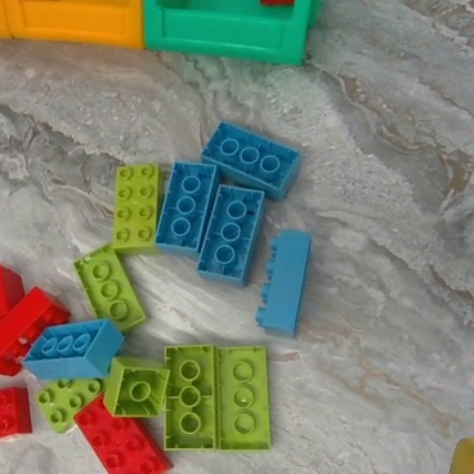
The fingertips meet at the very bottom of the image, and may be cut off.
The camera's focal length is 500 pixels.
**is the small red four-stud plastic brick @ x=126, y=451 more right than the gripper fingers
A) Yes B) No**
B)

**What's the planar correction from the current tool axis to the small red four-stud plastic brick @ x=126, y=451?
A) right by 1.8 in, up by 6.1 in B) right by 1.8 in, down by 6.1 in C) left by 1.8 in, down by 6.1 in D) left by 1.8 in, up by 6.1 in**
C)

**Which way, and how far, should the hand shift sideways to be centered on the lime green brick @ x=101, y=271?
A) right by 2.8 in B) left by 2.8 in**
B)

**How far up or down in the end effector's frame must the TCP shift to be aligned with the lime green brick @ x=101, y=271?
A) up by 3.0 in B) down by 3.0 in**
B)

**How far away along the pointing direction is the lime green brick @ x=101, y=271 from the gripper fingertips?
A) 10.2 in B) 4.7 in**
A)

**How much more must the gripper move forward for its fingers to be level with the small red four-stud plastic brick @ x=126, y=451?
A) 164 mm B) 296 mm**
A)

